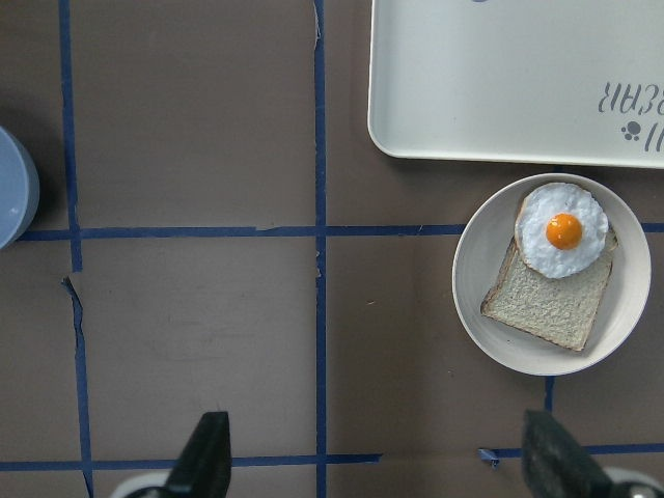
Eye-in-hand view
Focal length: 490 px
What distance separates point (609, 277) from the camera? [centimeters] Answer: 49.4
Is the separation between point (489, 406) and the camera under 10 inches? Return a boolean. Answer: False
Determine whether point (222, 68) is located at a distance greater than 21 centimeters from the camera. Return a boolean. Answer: True
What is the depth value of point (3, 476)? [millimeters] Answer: 518
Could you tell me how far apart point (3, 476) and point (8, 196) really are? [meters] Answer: 0.306
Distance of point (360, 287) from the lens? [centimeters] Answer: 49.7
